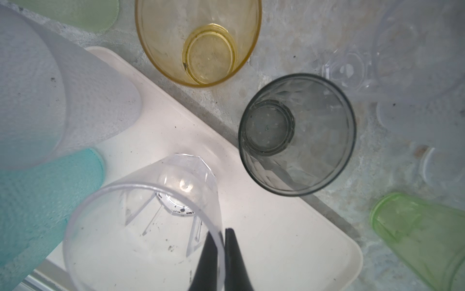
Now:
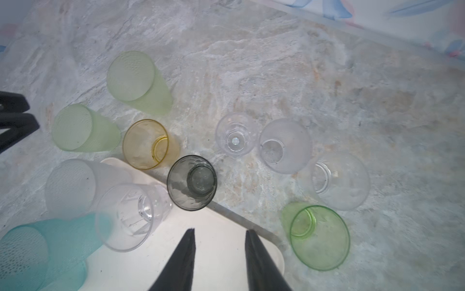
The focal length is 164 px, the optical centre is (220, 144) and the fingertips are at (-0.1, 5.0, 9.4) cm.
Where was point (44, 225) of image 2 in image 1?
out of view
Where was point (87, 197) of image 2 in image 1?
[55, 122]
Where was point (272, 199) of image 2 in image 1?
[368, 181]
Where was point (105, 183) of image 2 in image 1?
[92, 98]
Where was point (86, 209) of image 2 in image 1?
[51, 153]
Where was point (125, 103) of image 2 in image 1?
out of view
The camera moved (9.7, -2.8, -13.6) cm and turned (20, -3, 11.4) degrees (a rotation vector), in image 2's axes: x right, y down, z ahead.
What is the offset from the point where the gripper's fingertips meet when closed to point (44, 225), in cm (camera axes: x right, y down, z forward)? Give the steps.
Match in image 1: out of view, so can't triangulate
Estimated depth ≈ 21.1 cm
Right of the camera ≈ -22.7 cm
Down from the camera ≈ 9.8 cm
From the fingertips = (right, down, depth) - fingertips = (-22.7, 9.8, 21.1) - (-0.1, 5.0, 9.4) = (-22.6, 4.8, 11.7) cm
Would closing now pinch that exact spot? no
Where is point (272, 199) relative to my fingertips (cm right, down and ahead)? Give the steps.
Match in image 1: (368, 181)
Lens distortion: small
With the camera's turn undone = (368, 181) rotated by (-20, 3, -11.4) degrees = (416, 214)
Shift in x = 416 - 272 = 144 px
Pixels from centre = 416 - 220 = 196 px
Depth = (focal length · move right - pixels from centre · move ahead) / shift = (164 · 9.7 - 196 · (-13.6)) / 144 = (1590.8 - (-2665.6)) / 144 = 4256.4 / 144 = 29.6 cm
Right of the camera ≈ 9.3 cm
Down from the camera ≈ 9.3 cm
From the fingertips = (right, down, depth) - fingertips = (9.3, 9.3, 29.6) - (-0.1, 5.0, 9.4) = (9.4, 4.3, 20.2) cm
Would closing now pinch that exact spot? no
